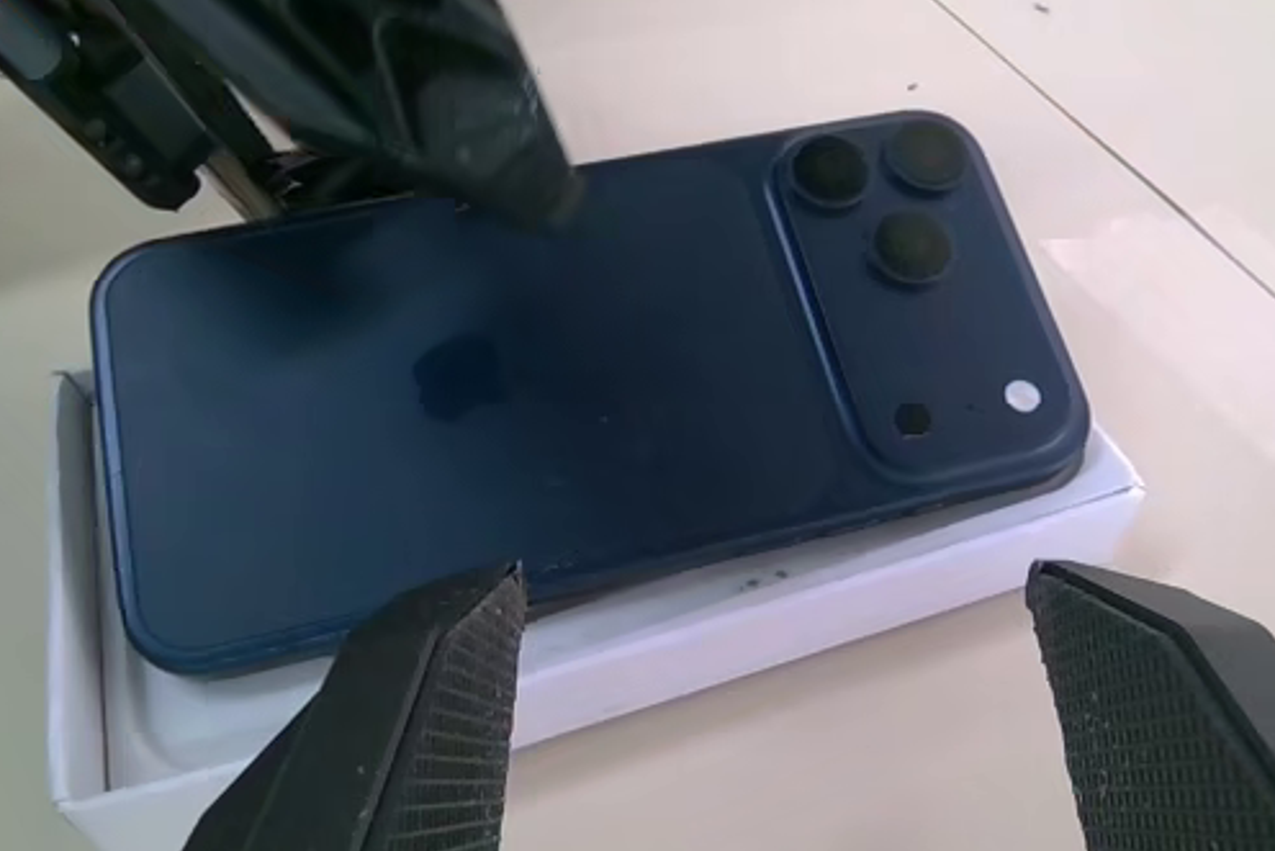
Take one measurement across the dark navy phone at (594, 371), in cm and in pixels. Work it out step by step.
True size ≈ 15.5 cm
Edge pixels: (106, 475), (1035, 279)
Apparent size = √((1035 - 106)² + (475 - 279)²) = 949 px
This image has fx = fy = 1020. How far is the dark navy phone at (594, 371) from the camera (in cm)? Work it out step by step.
Distance from the camera = focal length × true size / apparent size = 1020 × 15.5 / 949 = 16.7 cm
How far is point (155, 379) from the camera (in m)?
0.154
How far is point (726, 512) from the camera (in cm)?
15.7
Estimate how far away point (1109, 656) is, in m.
0.084
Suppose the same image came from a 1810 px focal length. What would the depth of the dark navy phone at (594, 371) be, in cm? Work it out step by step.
Distance from the camera = focal length × true size / apparent size = 1810 × 15.5 / 949 = 29.6 cm
